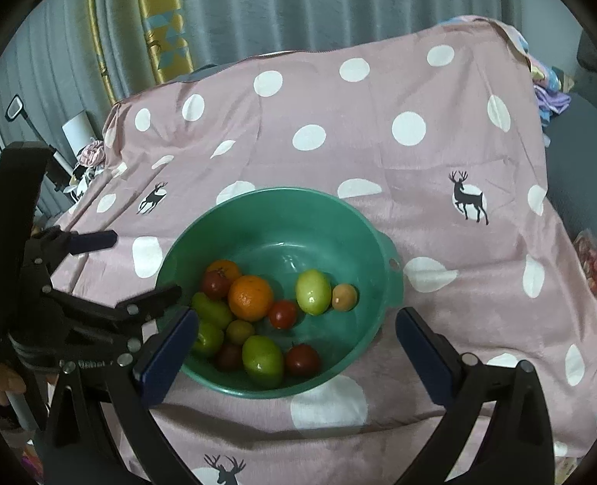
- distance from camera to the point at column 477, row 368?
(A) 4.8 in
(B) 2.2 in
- B
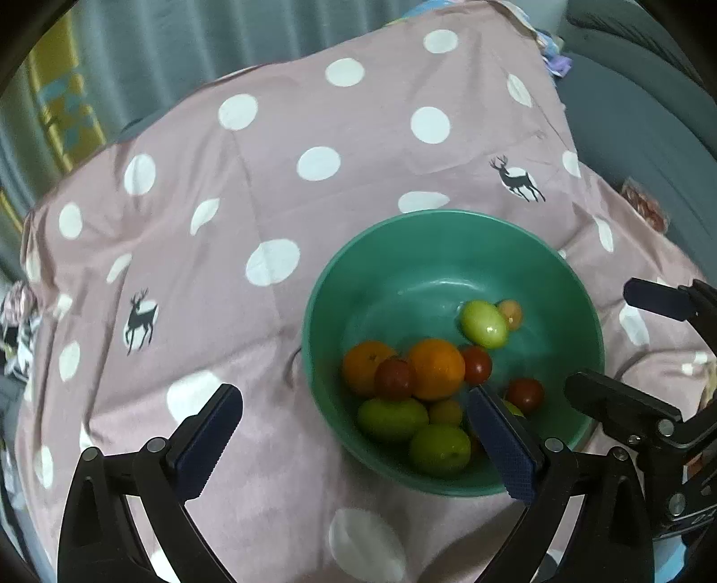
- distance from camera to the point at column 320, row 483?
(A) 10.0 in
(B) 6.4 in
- B
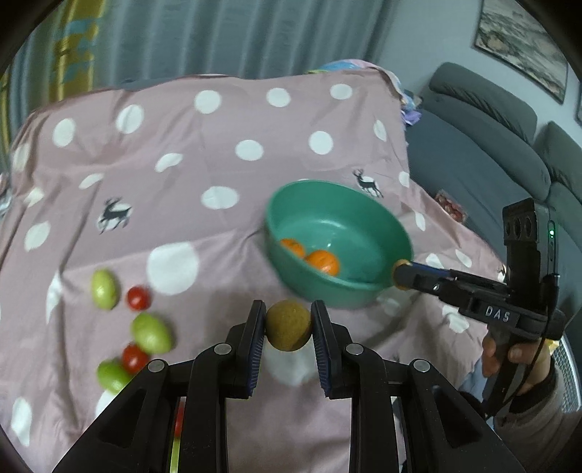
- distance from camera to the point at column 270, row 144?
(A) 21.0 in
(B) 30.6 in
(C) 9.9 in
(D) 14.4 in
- A
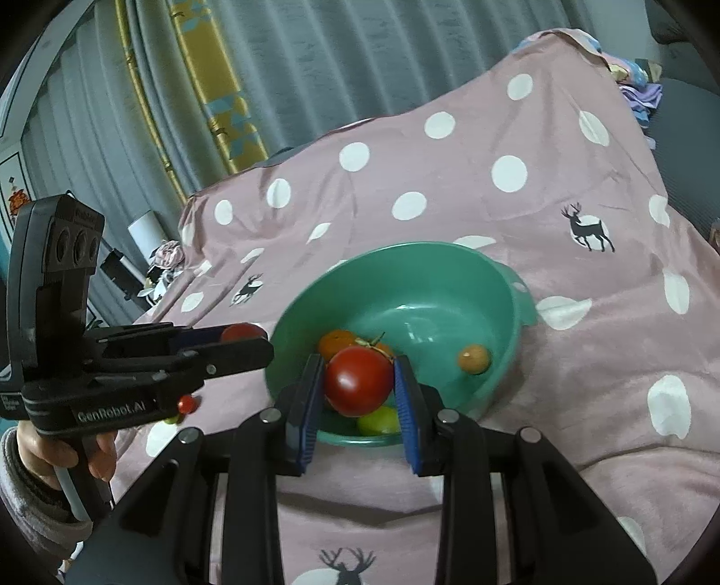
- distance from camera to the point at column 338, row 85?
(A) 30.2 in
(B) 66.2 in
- A
